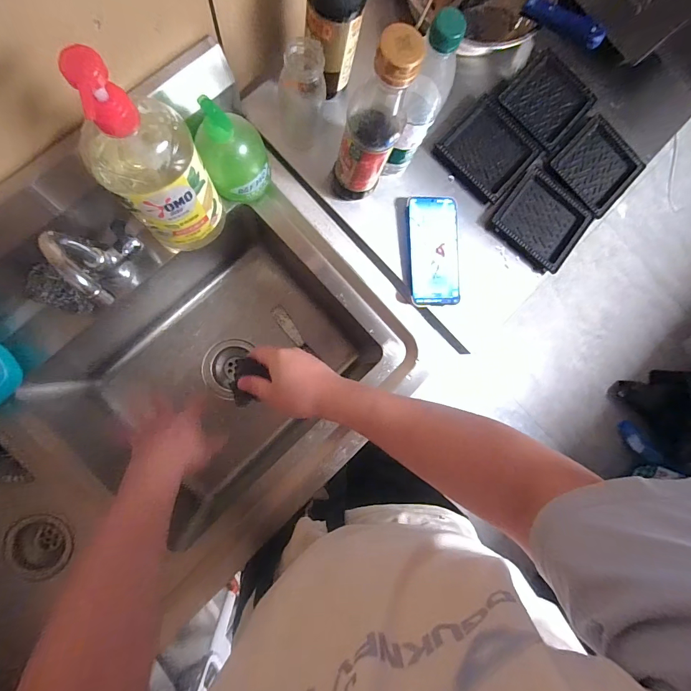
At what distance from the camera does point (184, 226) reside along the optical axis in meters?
0.48

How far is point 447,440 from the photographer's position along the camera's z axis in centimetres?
36.2

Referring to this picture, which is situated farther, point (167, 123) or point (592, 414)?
point (592, 414)

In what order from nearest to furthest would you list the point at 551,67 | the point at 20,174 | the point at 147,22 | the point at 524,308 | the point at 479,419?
the point at 479,419 → the point at 147,22 → the point at 20,174 → the point at 551,67 → the point at 524,308

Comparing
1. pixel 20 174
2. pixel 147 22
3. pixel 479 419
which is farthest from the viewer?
pixel 20 174

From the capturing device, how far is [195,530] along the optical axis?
590 mm

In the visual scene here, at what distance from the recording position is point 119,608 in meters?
0.34

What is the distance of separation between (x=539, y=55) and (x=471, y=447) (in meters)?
0.68

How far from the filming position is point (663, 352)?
1.87 m

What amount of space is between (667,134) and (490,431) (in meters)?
0.73

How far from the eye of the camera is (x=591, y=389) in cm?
170.3

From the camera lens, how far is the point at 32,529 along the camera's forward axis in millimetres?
793

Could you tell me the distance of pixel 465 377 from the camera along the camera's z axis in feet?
5.71

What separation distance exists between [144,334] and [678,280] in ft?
7.91

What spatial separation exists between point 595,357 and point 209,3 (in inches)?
74.59

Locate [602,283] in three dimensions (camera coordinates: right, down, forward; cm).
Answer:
(124.1, -29.8, 179.6)

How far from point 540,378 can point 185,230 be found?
1.67 m

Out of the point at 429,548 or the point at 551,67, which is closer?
the point at 429,548

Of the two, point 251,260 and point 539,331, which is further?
point 539,331

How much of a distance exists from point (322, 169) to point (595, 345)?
1.65 m

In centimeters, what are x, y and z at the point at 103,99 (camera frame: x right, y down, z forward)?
(-20.1, -20.4, 30.7)

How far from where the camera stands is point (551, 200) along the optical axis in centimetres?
62.0

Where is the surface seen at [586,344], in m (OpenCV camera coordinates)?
(1.117, -0.003, 1.726)
